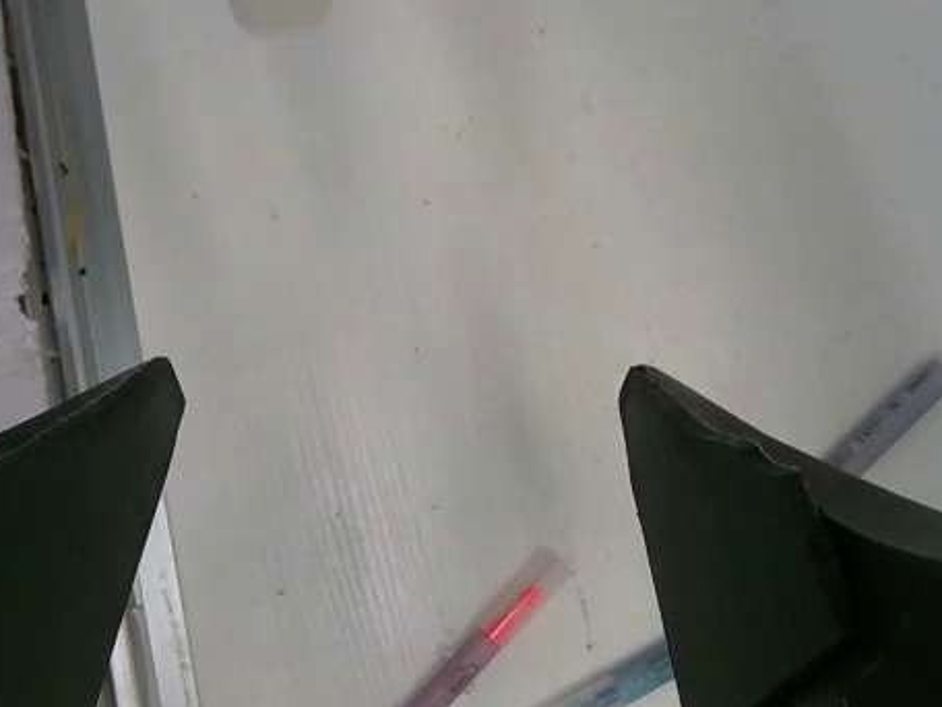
Prompt: Cutting away the image from the bottom up, is the blue pen at pixel (589, 703) gone before the pink pen at pixel (544, 571)?
Response: Yes

Prompt: If the gripper slid straight sideways into the pink pen at pixel (544, 571), which side of the pink pen at pixel (544, 571), as the camera sees it, would not take the hit, left or right?
Response: Right

Prompt: Which side of the pink pen at pixel (544, 571) is its far side from the gripper, left or right, as the camera sees it?
Response: Right

